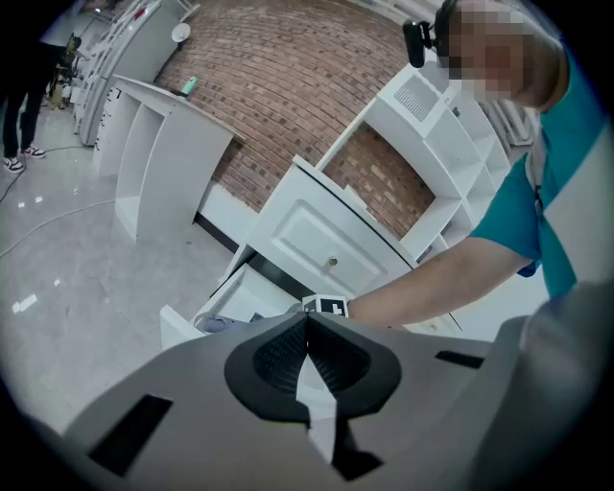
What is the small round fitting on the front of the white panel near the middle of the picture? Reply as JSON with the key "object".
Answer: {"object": "knob"}
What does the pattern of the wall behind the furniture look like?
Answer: Bricks
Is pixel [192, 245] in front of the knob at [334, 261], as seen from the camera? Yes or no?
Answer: No.
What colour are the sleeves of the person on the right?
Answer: Teal blue
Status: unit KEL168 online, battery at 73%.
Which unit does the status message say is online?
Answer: The unit that is online is KEL168.
